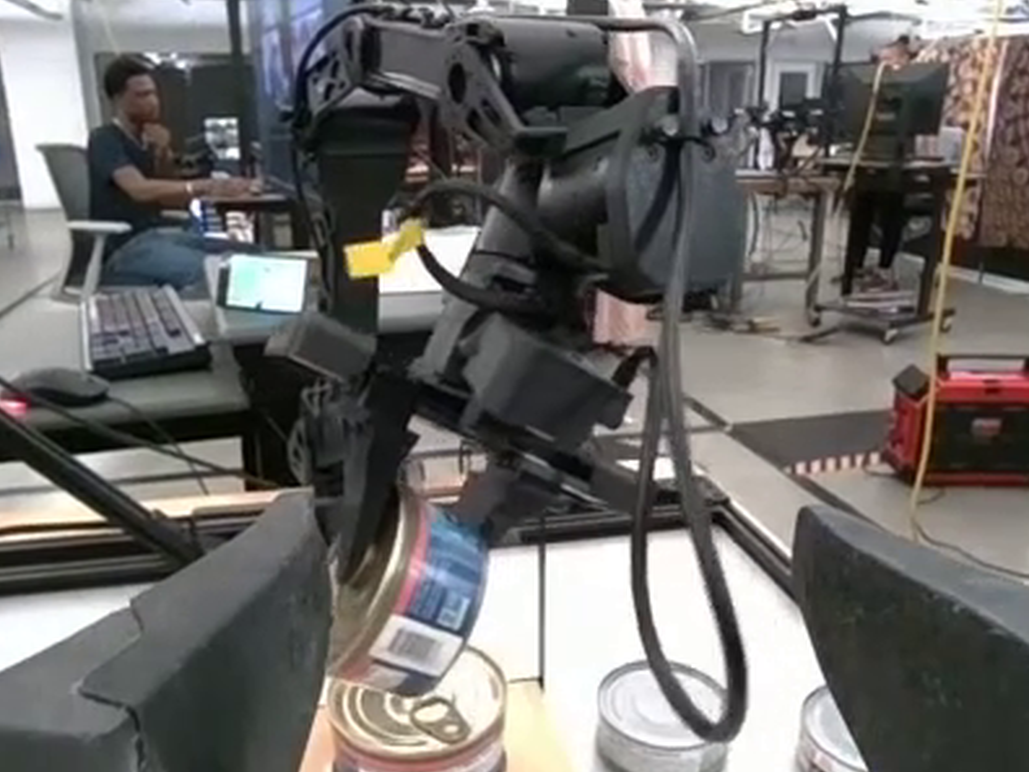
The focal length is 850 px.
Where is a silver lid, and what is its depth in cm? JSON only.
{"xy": [814, 726], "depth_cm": 51.9}
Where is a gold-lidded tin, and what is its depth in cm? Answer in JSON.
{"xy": [417, 747], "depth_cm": 36.5}
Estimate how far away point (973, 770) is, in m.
0.07
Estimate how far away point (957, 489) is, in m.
2.85
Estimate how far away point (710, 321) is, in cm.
514.5
